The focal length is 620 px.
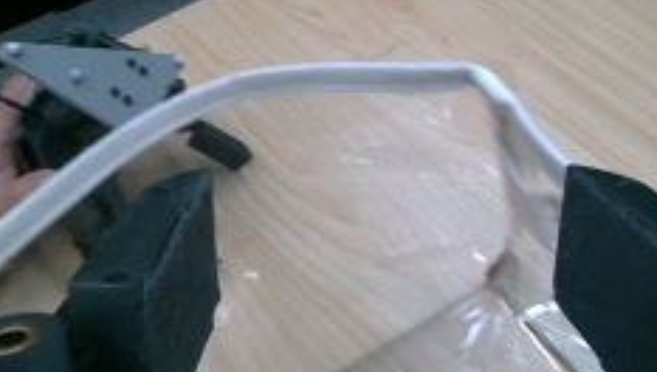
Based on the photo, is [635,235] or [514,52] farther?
[514,52]

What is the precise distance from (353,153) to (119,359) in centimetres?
35.7

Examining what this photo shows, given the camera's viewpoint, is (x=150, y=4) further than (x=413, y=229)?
Yes

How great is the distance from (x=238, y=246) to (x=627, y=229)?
1.057 feet

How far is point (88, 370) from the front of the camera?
7.2 centimetres

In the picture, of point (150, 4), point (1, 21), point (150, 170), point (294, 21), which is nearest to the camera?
point (150, 170)

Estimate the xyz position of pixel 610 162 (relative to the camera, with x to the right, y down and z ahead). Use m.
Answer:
(0.186, -0.016, 0.402)

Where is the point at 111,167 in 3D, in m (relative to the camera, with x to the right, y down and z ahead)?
(-0.073, -0.006, 0.207)

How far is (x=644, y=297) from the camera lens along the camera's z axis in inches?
3.17

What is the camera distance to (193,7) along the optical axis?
0.525m

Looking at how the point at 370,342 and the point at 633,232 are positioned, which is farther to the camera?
the point at 370,342

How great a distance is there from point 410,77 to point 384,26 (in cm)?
32.5

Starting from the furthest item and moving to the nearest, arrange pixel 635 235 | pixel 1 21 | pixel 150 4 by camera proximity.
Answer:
pixel 150 4, pixel 1 21, pixel 635 235

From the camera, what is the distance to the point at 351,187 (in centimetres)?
40.8

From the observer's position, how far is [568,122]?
0.422 meters

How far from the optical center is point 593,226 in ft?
0.303

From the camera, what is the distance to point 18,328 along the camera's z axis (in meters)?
0.069

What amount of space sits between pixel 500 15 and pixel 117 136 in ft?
1.227

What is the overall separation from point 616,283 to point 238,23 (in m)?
0.462

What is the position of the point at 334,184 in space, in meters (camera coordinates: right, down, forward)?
(0.004, -0.001, 0.410)

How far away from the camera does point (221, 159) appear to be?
1.347 feet

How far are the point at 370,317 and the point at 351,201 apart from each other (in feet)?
0.265

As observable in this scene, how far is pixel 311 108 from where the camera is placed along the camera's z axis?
450 mm
